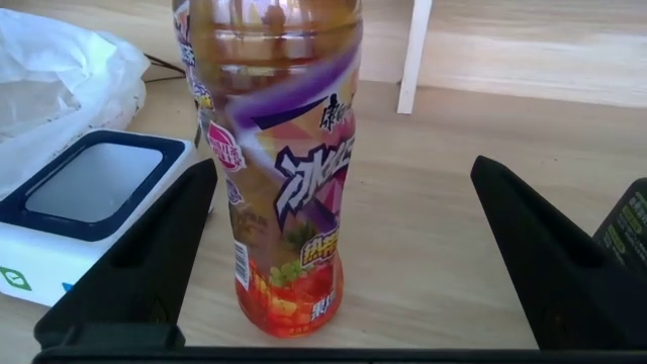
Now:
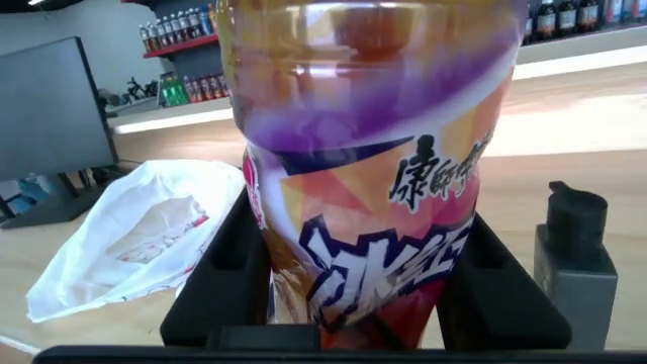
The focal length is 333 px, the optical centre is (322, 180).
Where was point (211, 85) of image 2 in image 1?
out of view
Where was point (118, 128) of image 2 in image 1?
out of view
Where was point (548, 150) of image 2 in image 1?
[541, 87]
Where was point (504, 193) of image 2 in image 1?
[495, 130]
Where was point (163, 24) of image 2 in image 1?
out of view
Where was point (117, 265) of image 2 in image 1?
out of view
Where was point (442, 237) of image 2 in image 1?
on the gripper
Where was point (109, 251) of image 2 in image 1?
out of view
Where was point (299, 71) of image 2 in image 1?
moved
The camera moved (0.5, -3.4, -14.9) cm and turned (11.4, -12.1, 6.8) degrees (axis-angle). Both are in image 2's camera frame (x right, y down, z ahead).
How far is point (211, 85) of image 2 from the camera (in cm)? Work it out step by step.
Match in image 1: out of view, so can't triangulate
Depth by eye ~ 220.6 cm
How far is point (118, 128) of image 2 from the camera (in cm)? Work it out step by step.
Match in image 1: out of view, so can't triangulate
Depth by eye ~ 79.2 cm
